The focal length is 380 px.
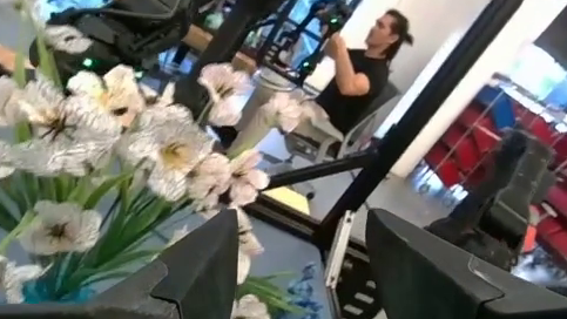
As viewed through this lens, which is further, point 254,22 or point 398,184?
point 398,184

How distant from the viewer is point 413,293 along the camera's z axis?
0.079 metres

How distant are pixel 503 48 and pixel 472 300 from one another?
4.742 m

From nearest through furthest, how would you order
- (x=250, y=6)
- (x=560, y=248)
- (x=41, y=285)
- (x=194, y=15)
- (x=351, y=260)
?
(x=41, y=285) < (x=194, y=15) < (x=250, y=6) < (x=351, y=260) < (x=560, y=248)

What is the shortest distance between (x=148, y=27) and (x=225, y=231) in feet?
1.358

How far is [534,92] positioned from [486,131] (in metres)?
0.746

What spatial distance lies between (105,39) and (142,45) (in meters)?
0.042

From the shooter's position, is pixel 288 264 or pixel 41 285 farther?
pixel 288 264

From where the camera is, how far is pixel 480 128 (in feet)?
14.254

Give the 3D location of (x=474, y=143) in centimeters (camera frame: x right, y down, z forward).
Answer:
(215.3, -17.9, 436.2)

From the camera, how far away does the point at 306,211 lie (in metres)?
0.890

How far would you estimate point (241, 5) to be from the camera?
1.946 ft

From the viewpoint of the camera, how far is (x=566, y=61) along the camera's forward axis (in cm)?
443.4

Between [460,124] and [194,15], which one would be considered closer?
[194,15]

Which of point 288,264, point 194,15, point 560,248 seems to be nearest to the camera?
point 194,15

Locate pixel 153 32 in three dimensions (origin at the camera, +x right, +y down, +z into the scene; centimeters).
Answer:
(-15.5, -15.1, 44.3)

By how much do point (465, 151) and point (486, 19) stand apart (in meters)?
4.171

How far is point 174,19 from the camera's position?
455 millimetres

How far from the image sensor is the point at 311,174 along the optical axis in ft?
2.404

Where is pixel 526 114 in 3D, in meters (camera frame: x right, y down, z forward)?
(2.678, -0.500, 4.279)

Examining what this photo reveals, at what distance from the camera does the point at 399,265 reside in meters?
0.085

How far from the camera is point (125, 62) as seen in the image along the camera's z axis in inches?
16.81

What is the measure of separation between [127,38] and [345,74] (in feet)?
6.151
